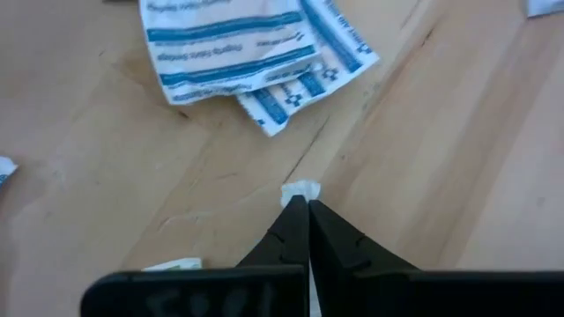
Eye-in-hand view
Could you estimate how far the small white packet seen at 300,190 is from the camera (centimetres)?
Maybe 11.6 cm.
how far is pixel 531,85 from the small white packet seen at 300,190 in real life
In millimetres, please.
Looks like 128 mm.
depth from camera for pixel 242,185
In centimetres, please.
Around 11.2 cm.
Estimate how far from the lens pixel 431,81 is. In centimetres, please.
Somewhere near 12.9 cm.
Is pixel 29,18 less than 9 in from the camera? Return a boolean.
True
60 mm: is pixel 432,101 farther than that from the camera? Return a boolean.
True
